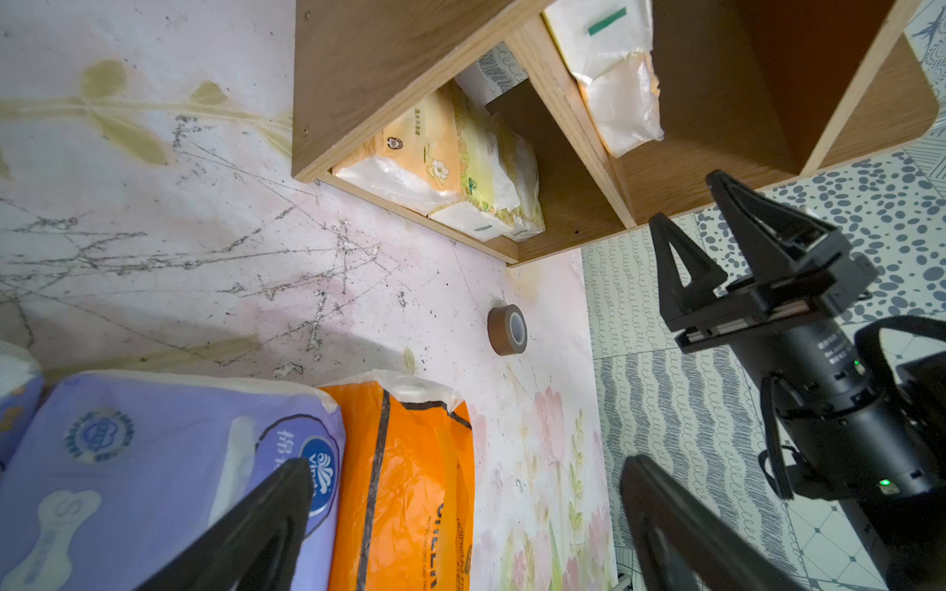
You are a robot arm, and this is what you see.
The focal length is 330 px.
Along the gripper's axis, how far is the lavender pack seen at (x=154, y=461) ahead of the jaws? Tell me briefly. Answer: Approx. 12 mm.
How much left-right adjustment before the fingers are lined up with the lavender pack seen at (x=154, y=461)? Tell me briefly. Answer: Maybe 104 mm left.
